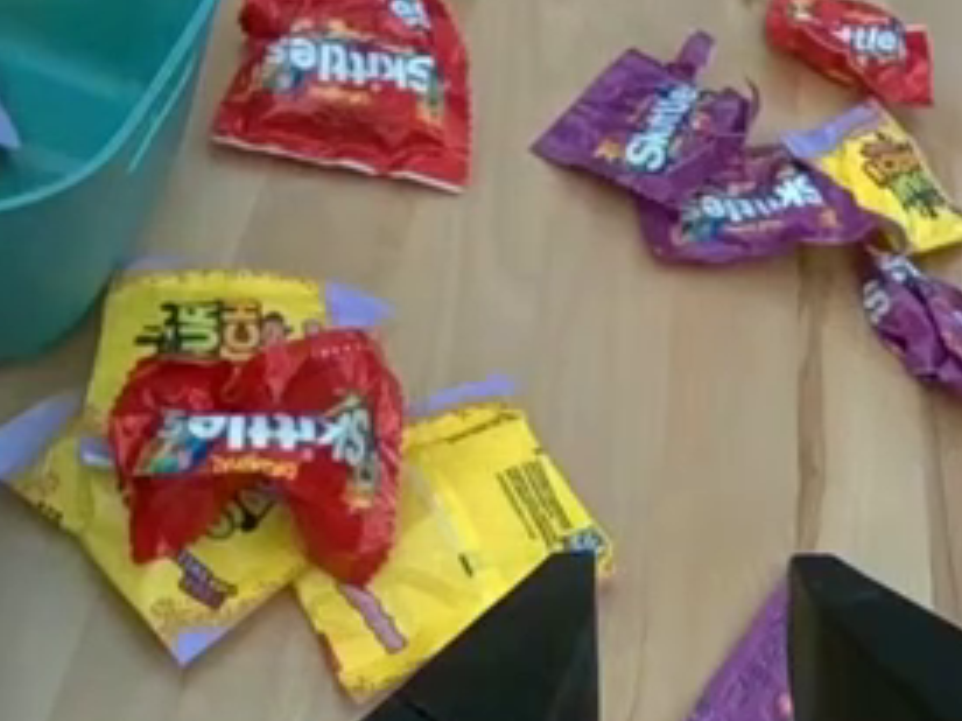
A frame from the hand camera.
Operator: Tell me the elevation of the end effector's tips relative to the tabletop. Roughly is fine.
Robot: 186 millimeters.
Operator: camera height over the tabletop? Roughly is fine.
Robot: 278 millimeters.
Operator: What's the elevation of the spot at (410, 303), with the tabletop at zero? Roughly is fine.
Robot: 0 millimeters.
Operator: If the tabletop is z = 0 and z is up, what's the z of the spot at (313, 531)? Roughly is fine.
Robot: 21 millimeters.
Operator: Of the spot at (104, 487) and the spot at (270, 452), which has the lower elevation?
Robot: The spot at (104, 487).
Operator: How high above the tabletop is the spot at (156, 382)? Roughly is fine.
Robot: 29 millimeters.
